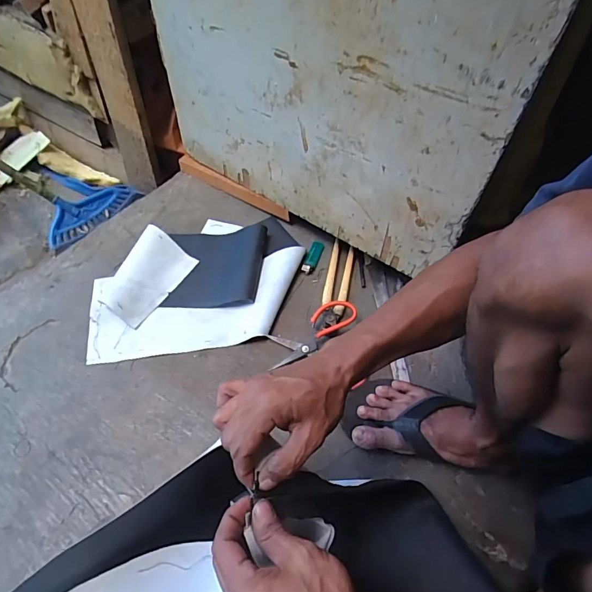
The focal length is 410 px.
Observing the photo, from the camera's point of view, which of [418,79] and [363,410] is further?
[363,410]

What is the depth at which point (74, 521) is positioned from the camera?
0.53 meters

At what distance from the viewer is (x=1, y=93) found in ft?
3.64

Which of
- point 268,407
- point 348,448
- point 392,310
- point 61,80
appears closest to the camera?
point 268,407

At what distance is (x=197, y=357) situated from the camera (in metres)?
0.68

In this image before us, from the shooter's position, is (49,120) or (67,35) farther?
(49,120)

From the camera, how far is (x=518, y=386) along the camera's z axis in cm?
34.7

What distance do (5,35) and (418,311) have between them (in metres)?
1.06

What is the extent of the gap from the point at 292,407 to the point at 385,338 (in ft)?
0.38

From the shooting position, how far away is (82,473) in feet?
1.86

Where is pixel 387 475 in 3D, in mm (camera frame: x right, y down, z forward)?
(132, 259, 598)

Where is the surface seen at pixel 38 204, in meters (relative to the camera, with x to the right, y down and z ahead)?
(-0.625, -0.223, 1.006)

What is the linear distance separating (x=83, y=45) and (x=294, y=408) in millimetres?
842

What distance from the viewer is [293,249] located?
0.78 m

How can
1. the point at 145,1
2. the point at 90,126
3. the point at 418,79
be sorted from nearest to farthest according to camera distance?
the point at 418,79, the point at 145,1, the point at 90,126

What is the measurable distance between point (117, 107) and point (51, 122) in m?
0.32

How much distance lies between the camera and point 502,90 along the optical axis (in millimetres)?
454

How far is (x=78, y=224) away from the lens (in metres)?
0.91

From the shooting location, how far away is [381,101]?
1.790 ft

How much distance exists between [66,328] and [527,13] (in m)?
0.74

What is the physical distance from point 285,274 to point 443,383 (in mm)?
330

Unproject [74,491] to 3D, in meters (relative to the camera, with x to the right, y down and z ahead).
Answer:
(-0.296, 0.261, 0.554)

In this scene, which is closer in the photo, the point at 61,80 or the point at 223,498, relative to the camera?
the point at 223,498
